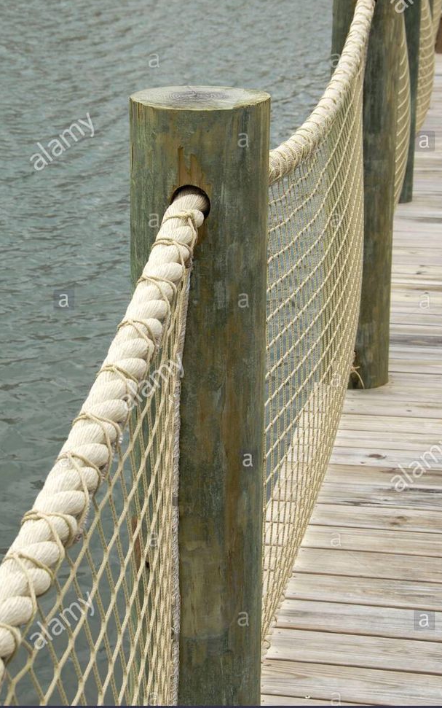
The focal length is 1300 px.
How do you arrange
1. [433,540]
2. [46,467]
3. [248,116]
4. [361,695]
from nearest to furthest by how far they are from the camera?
1. [248,116]
2. [361,695]
3. [433,540]
4. [46,467]

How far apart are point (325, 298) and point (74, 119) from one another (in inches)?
507

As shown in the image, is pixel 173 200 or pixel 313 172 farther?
pixel 313 172

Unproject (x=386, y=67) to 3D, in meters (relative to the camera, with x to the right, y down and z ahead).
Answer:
(0.55, -0.94, 4.27)

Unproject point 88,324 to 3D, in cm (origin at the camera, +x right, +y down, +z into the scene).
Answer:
(-102, -22, 996)

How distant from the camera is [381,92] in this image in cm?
429

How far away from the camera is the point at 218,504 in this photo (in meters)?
2.14

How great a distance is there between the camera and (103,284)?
10.8 m

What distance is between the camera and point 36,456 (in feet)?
25.8

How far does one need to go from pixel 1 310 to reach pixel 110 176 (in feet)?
13.0

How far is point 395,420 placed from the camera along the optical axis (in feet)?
14.1

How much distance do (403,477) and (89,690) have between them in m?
2.26

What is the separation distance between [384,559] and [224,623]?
1.28 meters

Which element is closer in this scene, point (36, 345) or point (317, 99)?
point (36, 345)

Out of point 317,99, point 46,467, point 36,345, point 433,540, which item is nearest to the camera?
point 433,540

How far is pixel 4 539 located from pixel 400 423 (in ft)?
11.0

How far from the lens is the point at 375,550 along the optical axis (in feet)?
11.4

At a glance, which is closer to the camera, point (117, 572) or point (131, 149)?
point (131, 149)

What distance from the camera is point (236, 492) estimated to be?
2.16 metres

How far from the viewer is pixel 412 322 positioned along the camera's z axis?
520 cm

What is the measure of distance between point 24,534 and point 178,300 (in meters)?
0.68

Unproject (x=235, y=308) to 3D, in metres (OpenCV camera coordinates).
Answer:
(0.02, -0.07, 2.05)

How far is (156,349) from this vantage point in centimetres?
176
